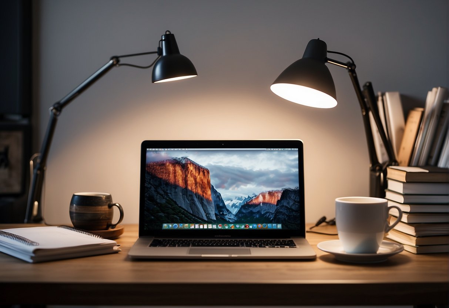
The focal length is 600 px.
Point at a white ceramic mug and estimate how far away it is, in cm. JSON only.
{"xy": [362, 223], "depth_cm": 106.3}
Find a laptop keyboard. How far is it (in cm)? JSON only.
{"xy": [222, 242], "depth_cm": 115.5}
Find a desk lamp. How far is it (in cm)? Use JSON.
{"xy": [160, 74], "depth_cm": 119.3}
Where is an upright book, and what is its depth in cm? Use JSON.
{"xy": [394, 119], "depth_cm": 134.0}
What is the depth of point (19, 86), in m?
1.378
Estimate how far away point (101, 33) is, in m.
1.391
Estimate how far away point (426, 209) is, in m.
1.139
